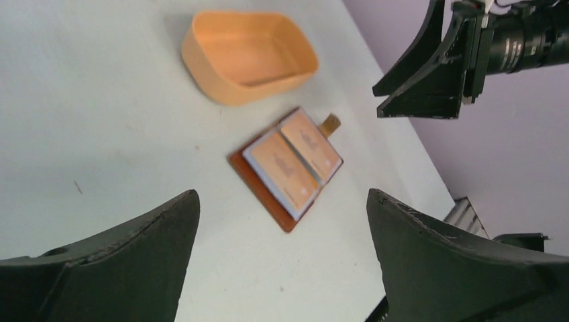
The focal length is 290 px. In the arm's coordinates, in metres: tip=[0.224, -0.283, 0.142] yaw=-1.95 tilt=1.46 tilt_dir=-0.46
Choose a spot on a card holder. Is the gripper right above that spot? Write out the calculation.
Card holder: pixel (285, 221)
Going straight down, the gripper lands at: (185, 250)
Error right in the picture ≈ 0.098 m
Error up in the picture ≈ 0.045 m
Picture right, in the arm's axes = (cos(yaw), sin(yaw)) = (cos(-1.95), sin(-1.95)) = (-0.370, -0.929)
Picture up, in the arm's axes = (-sin(yaw), cos(yaw)) = (0.929, -0.370)
Move = error right * picture right + error up * picture up = 0.098 * (-0.370, -0.929) + 0.045 * (0.929, -0.370) = (0.006, -0.108) m
Target = tip + move = (0.224, -0.283) + (0.006, -0.108) = (0.230, -0.391) m
Distance to move = sqrt(0.006^2 + (-0.108)^2) = 0.108 m
Lined up (within 0.02 m)? 0.108 >= 0.02, so no
